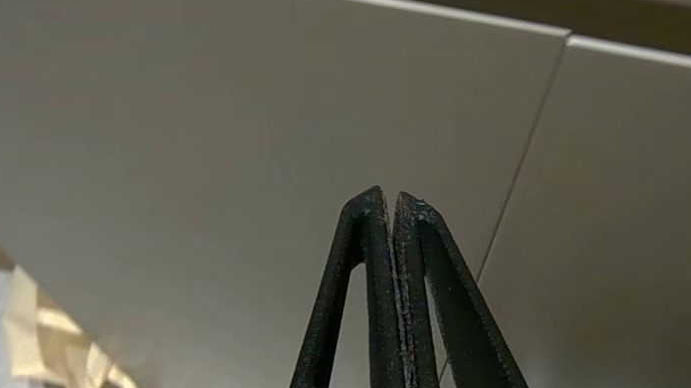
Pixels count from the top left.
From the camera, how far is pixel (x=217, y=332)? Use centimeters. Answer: Around 73.4 cm.
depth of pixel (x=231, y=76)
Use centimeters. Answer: Around 35.7 cm.
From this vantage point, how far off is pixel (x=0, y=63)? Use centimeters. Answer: Around 40.0 cm.
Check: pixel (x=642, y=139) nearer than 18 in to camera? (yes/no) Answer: Yes.
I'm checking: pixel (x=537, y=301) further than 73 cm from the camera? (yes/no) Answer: No.
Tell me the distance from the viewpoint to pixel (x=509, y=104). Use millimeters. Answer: Around 324 mm.
